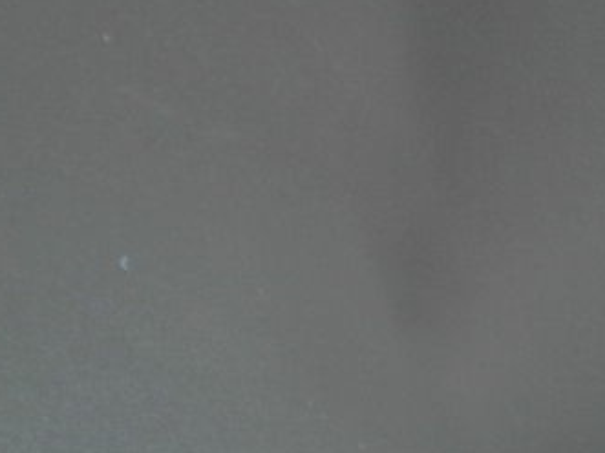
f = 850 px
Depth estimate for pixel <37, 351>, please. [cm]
18.1
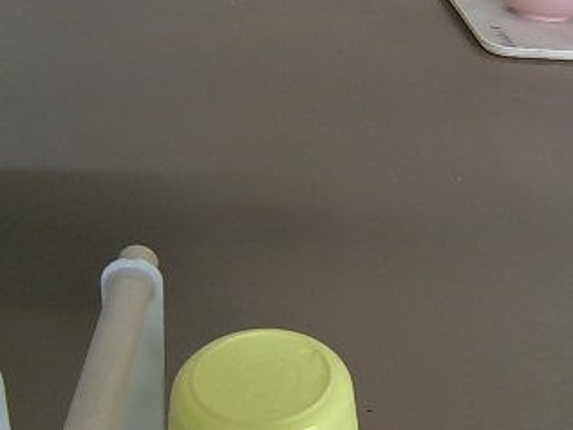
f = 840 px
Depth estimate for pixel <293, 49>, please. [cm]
97.1
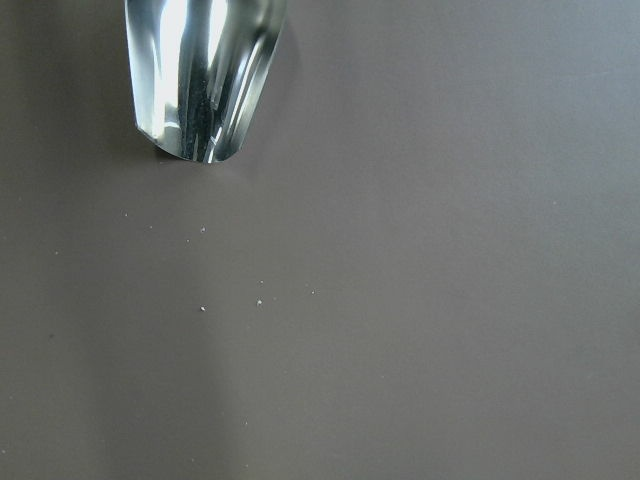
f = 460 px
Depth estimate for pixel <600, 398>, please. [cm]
33.9
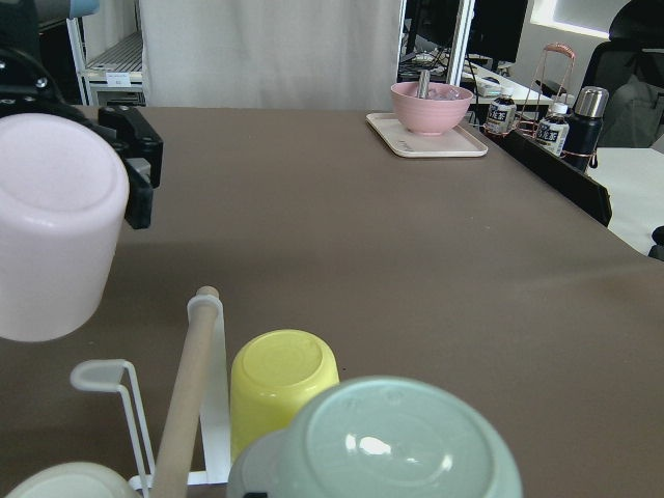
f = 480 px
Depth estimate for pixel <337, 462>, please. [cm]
10.7
